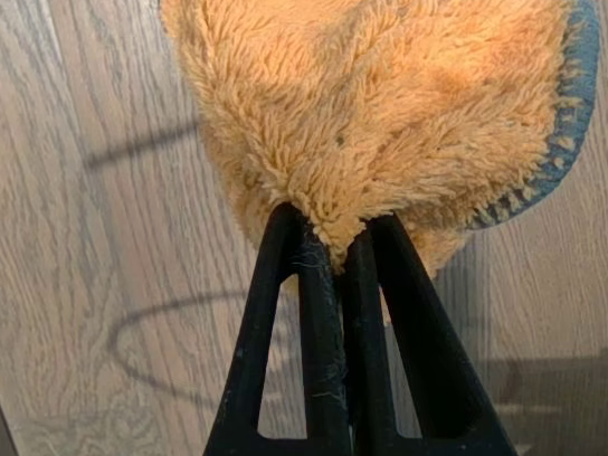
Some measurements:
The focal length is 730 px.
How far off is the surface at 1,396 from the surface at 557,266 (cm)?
approximately 41.4 cm
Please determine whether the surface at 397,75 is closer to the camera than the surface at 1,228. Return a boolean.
true
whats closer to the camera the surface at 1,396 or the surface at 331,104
the surface at 331,104
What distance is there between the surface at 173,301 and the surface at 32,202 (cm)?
approximately 11.6 cm
